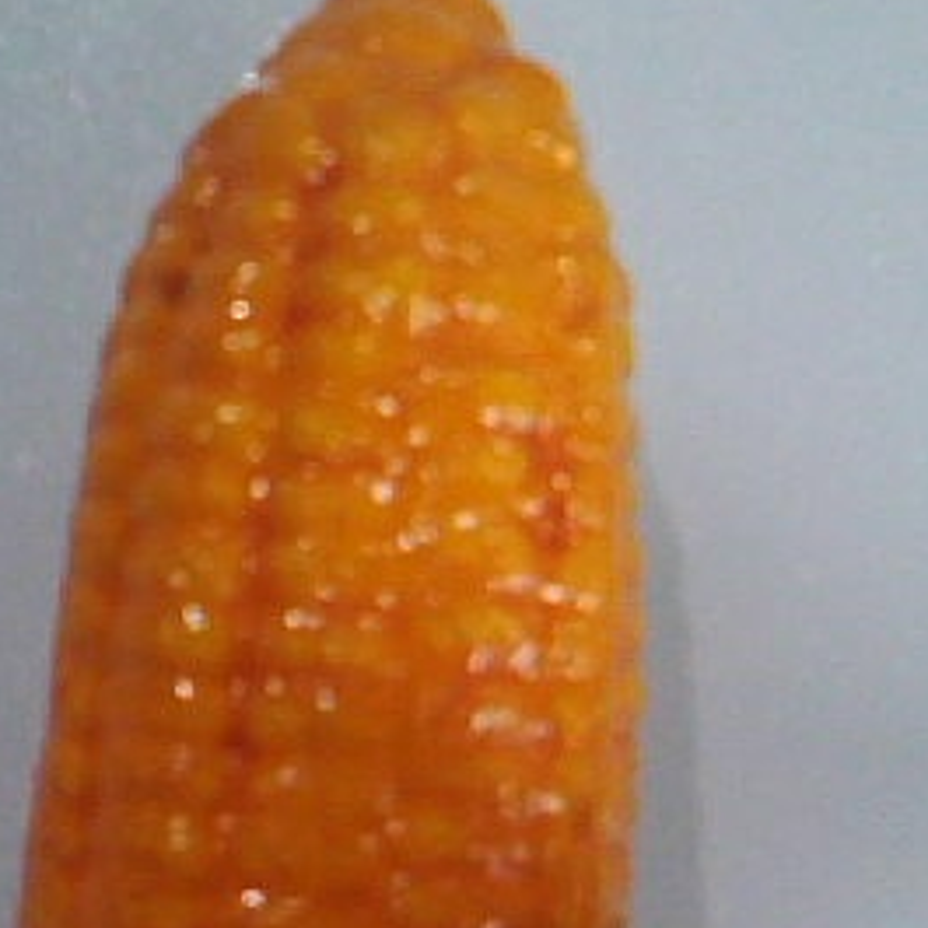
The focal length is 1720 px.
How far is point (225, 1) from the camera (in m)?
0.148
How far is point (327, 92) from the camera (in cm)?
10.5
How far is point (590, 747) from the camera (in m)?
0.101
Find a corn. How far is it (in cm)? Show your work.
Position in the image: (327, 789)
Endpoints: (50, 712), (636, 795)
Size in the image = sqrt((636 - 50)^2 + (795 - 712)^2) = 592 px
Physical size ≈ 3.6 cm
Distance = focal length * physical size / size in the image = 1720 * 3.6 / 592 = 10.5 cm
